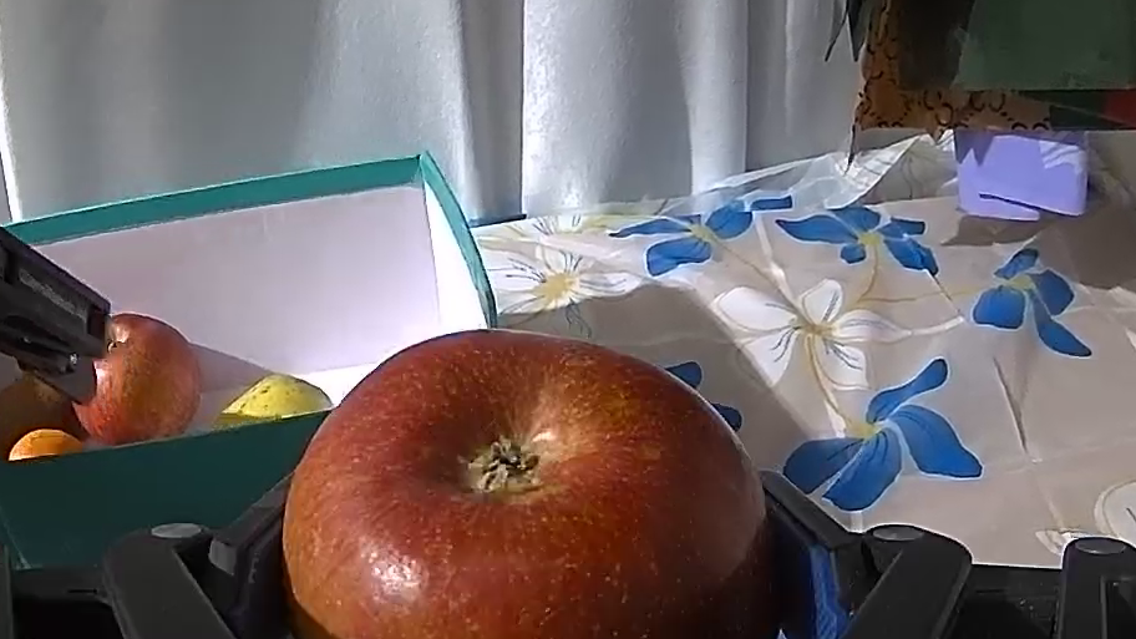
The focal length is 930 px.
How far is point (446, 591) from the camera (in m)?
0.087
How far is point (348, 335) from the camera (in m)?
0.461
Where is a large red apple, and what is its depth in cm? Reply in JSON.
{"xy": [531, 537], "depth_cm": 8.9}
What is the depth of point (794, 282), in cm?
51.5
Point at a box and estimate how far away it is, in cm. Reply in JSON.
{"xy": [317, 273], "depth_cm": 44.4}
